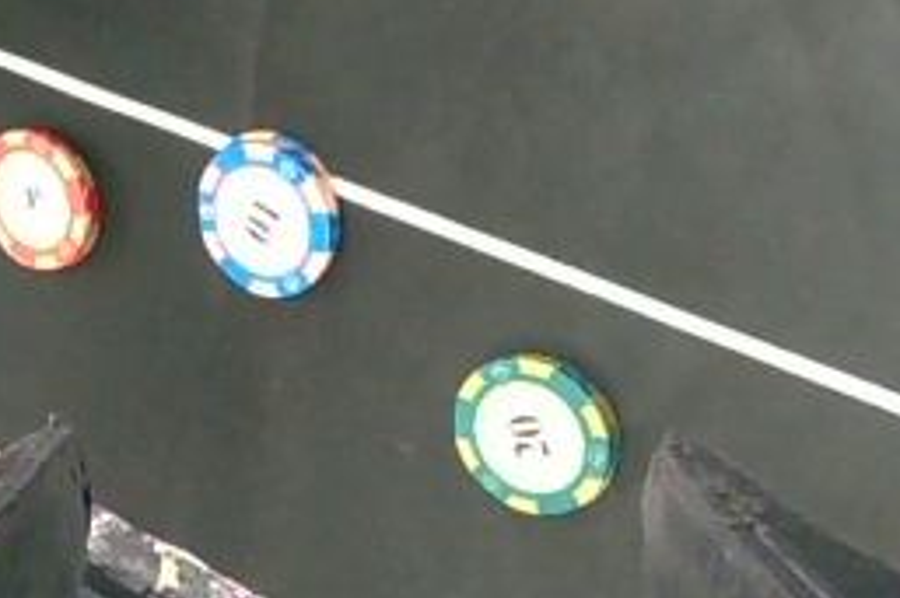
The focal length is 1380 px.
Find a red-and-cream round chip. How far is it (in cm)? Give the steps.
Pixel: (40, 194)
Edges: (40, 131), (40, 271)
Size in pixels = 271 - 131 = 140 px
Actual size ≈ 4.1 cm
Distance from the camera = focal length × actual size / size in pixels = 1380 × 4.1 / 140 = 40.4 cm
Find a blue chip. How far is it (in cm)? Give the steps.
Pixel: (267, 194)
Edges: (269, 134), (269, 295)
Size in pixels = 295 - 134 = 161 px
Actual size ≈ 4.1 cm
Distance from the camera = focal length × actual size / size in pixels = 1380 × 4.1 / 161 = 35.1 cm
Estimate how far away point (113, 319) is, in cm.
39.7
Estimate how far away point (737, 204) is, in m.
0.29
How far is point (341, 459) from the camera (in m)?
0.37
